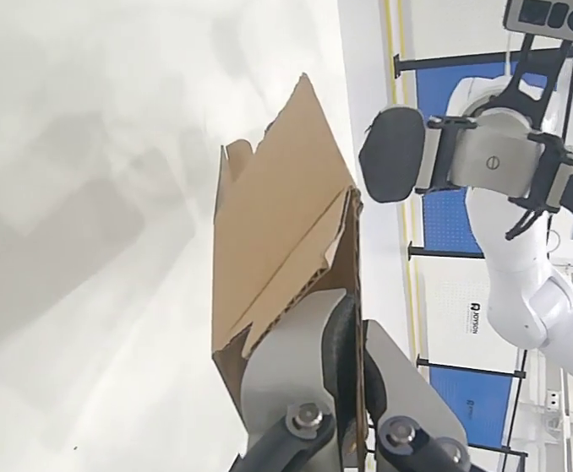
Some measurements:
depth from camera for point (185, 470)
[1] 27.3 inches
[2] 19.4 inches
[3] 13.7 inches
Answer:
3
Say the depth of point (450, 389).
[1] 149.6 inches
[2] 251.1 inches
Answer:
1
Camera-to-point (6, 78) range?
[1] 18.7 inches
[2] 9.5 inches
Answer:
2
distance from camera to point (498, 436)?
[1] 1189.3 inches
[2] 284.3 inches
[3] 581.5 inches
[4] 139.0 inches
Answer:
4
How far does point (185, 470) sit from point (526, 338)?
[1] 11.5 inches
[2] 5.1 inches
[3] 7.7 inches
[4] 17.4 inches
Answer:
4
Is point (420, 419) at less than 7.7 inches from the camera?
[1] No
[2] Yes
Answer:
2
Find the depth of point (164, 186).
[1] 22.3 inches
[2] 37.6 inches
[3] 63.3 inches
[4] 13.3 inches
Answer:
4
